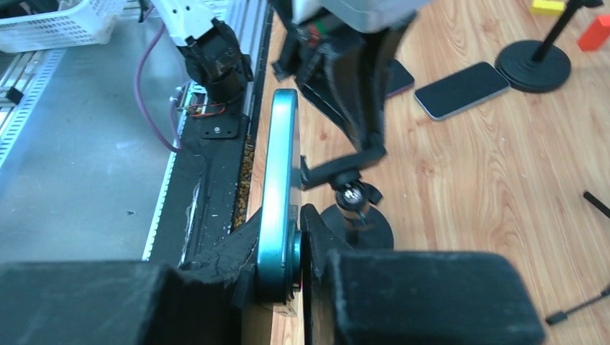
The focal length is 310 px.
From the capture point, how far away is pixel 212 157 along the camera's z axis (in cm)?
52.5

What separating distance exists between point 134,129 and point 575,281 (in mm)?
713

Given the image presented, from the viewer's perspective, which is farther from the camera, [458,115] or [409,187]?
[458,115]

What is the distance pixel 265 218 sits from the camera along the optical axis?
0.283 feet

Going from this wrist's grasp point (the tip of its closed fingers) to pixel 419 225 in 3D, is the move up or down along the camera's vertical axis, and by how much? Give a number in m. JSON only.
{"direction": "down", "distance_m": 0.059}

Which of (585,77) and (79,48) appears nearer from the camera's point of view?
(585,77)

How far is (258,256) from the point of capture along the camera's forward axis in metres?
0.083

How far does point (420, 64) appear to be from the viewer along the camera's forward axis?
1.858 feet

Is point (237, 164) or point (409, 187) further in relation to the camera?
point (237, 164)

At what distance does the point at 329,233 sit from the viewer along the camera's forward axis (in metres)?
0.101

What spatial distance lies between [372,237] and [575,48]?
0.509m

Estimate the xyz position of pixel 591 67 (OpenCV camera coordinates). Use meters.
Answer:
(0.490, -0.175, 0.518)

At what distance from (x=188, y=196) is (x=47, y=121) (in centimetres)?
38.1

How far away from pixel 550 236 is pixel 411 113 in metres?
0.261

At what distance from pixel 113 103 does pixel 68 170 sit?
15.4 cm

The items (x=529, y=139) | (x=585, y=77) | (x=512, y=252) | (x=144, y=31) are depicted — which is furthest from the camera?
(x=144, y=31)

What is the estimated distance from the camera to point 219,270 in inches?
2.71

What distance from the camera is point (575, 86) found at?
50.4 cm

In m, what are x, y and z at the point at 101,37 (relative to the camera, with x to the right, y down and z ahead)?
(-0.452, -0.299, 0.687)

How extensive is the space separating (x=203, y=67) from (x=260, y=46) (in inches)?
8.69

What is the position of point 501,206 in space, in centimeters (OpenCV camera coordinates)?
(28.0, 5.1, 43.0)

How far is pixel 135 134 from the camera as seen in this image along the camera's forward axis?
22.46 inches

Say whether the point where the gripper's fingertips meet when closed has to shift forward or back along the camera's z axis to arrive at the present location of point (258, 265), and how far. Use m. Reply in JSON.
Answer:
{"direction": "back", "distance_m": 0.067}

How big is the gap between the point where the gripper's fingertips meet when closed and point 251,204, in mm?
341

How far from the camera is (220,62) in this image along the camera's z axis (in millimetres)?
465

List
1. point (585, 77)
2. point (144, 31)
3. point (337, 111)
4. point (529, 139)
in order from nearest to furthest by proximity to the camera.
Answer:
point (337, 111) < point (529, 139) < point (585, 77) < point (144, 31)

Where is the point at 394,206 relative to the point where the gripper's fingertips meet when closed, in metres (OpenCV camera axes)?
(0.141, 0.034, 0.300)
